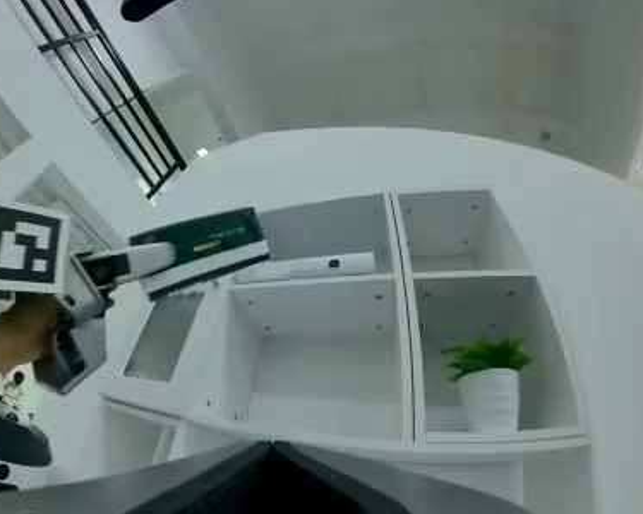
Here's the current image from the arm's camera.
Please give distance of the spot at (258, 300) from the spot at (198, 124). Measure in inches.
Just about 173.8 in.
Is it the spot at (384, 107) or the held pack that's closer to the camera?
Should be the held pack.
